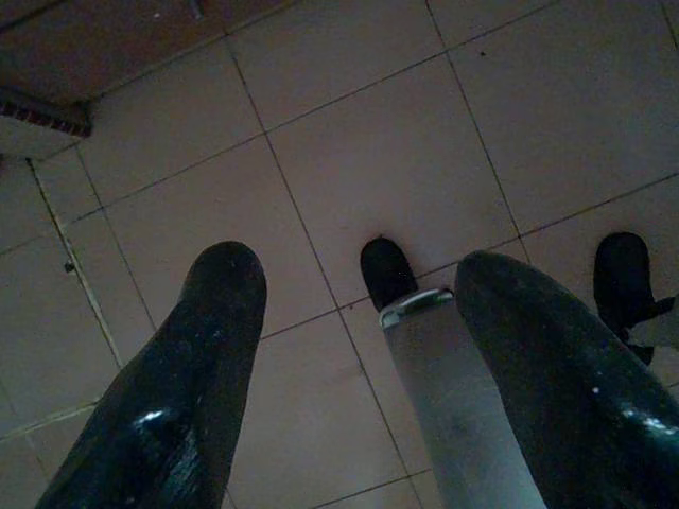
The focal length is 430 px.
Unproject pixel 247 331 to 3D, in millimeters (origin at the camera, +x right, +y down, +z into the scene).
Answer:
(-20, 16, 87)

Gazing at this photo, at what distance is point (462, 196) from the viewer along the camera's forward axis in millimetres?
648

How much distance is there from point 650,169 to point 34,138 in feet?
2.932

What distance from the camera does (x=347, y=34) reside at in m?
0.634

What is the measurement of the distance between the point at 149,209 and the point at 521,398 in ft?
2.337

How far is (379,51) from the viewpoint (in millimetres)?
634

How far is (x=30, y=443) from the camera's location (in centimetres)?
75.4

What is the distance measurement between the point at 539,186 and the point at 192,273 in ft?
2.109

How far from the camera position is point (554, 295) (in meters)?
0.074

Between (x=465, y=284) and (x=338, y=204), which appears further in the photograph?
(x=338, y=204)

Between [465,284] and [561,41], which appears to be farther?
[561,41]

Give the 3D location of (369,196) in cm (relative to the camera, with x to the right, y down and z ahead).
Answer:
(3.9, -8.6, 66.0)

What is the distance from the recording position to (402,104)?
641 mm

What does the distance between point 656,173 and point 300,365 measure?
1.985 ft

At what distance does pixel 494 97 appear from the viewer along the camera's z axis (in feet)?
2.066

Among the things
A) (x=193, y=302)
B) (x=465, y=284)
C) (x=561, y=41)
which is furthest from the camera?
(x=561, y=41)

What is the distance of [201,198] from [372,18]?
0.377 m

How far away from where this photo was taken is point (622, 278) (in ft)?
2.040

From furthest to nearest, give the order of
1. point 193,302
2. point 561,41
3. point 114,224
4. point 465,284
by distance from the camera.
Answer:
point 114,224, point 561,41, point 465,284, point 193,302

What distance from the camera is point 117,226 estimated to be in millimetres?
701

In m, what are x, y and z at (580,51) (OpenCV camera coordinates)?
(0.339, -0.288, 0.612)

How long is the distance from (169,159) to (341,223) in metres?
0.292
